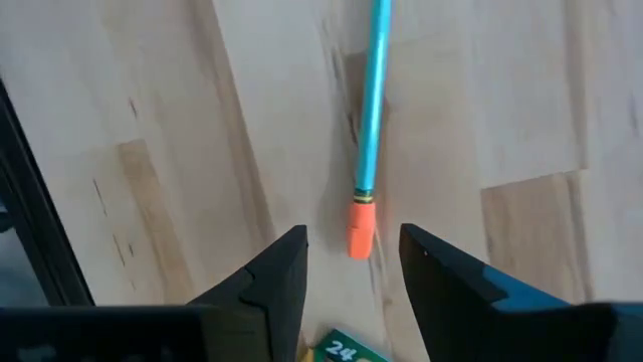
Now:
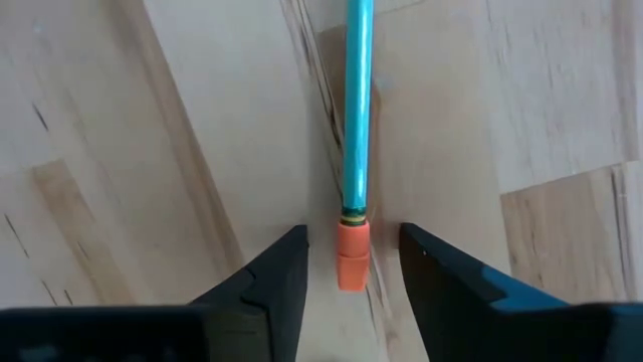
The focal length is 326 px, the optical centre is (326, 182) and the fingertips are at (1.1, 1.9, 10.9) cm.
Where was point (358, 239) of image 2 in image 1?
[366, 214]
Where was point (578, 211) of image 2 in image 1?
[542, 207]
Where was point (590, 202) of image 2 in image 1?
[552, 200]
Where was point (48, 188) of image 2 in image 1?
[129, 160]
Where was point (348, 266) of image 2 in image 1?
[356, 237]
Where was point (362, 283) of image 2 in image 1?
[366, 251]
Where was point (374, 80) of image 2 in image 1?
[384, 93]
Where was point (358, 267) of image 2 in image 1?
[364, 238]
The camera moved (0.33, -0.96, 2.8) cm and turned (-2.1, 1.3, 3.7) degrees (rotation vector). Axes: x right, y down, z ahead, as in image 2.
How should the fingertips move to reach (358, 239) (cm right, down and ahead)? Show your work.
Match in image 1: (366, 214)
Lens distortion: small
Without the rotation = (366, 214) rotated by (2.1, -1.3, -3.7) degrees = (360, 200)
Disparity in y = 200 - 239 = -39 px
Pixels from centre = 200 - 182 = 18 px
Depth = (focal length · move down - pixels from centre · move ahead) / disparity = (326 · (-0.96) - 18 · 2.8) / (-39) = (-312.96 - 50.4) / (-39) = -363.36 / (-39) = 9.3 cm
Right of the camera = (x - centre x) · depth / focal length = (358 - 326) · 9.3 / 326 = 0.9 cm
Down from the camera = (y - centre y) · depth / focal length = (239 - 182) · 9.3 / 326 = 1.6 cm
Offset = (right, down, depth) - fingertips = (0.9, 1.6, 9.3) - (1.1, 1.9, 10.9) = (-0.2, -0.3, -1.6) cm
Between the fingers? yes
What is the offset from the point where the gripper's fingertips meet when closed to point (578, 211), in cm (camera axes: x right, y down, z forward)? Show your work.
Match in image 1: (542, 207)
Lens distortion: small
Without the rotation = (542, 207) rotated by (2.1, -1.3, -3.7) degrees = (532, 181)
Disparity in x = 532 - 578 = -46 px
Pixels from centre = 532 - 326 = 206 px
Depth = (focal length · move right - pixels from centre · move ahead) / disparity = (326 · 0.33 - 206 · 2.8) / (-46) = (107.58 - 576.8) / (-46) = -469.22 / (-46) = 10.2 cm
Right of the camera = (x - centre x) · depth / focal length = (578 - 326) · 10.2 / 326 = 7.9 cm
Down from the camera = (y - centre y) · depth / focal length = (211 - 182) · 10.2 / 326 = 0.9 cm
Offset = (right, down, depth) - fingertips = (7.9, 0.9, 10.2) - (1.1, 1.9, 10.9) = (6.8, -1.0, -0.7) cm
Between the fingers? no
